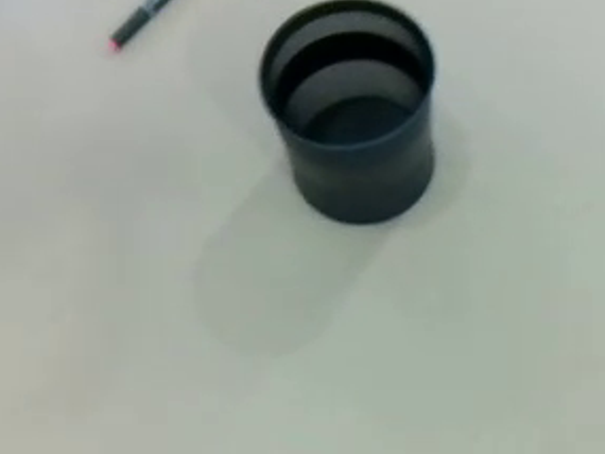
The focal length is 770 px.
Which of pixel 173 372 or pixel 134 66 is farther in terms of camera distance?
pixel 134 66

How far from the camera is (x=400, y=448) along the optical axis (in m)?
0.381

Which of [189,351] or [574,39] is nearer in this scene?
[189,351]

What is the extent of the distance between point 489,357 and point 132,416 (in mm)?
196

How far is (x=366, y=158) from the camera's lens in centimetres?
34.5

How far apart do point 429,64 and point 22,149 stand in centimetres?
27.6

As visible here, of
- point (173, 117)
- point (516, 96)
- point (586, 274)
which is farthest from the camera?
point (173, 117)

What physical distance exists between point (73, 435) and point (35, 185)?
16.0cm

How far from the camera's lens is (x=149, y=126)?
0.471 metres

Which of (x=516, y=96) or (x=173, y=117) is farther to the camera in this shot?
(x=173, y=117)

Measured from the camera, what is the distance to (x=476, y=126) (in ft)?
1.436

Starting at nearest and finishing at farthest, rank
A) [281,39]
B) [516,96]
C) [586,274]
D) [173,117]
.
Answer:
[281,39] < [586,274] < [516,96] < [173,117]

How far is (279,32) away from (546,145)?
17.1cm

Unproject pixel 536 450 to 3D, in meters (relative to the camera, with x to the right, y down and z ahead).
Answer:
(0.119, 0.114, 0.370)

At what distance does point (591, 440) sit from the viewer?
1.203 ft

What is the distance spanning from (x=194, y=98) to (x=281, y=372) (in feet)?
0.589

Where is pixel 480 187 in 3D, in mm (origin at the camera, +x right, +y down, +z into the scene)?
(99, -23, 424)

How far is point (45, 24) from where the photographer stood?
1.690 ft

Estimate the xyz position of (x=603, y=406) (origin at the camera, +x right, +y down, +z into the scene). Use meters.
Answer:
(0.156, 0.092, 0.371)

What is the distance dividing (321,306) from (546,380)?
126 mm

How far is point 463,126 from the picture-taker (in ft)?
1.440

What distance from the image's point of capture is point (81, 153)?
18.58 inches

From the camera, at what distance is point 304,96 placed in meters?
0.420
